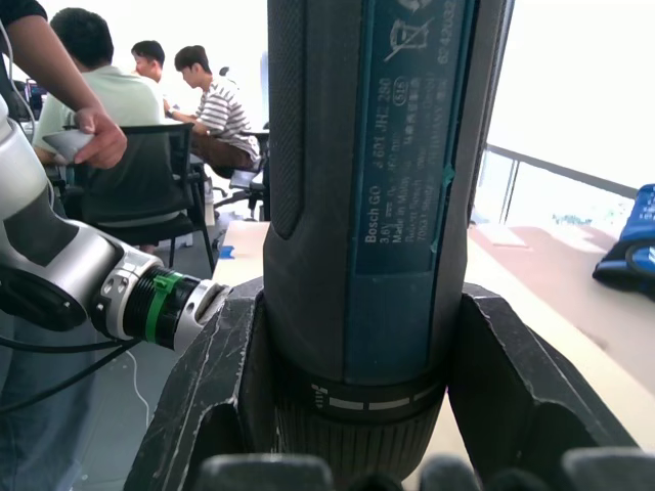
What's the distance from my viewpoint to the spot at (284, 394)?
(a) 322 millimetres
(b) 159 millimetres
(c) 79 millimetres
(c)
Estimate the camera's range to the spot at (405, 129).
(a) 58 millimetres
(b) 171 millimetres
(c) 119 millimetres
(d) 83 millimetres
(a)
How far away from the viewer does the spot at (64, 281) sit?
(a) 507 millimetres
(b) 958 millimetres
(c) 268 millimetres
(c)
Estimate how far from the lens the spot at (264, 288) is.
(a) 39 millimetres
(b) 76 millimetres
(b)
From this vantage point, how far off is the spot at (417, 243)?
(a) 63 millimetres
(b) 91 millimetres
(a)
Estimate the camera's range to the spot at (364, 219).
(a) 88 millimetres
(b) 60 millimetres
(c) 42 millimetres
(b)
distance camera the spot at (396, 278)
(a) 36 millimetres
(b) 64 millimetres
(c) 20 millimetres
(b)
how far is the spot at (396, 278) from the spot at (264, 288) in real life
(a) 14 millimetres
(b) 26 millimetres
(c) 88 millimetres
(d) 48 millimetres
(b)
